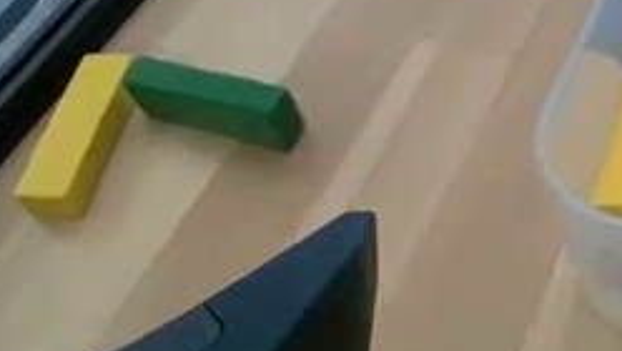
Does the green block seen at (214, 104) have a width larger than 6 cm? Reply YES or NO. NO
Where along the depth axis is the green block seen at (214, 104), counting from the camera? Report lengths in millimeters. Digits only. 327
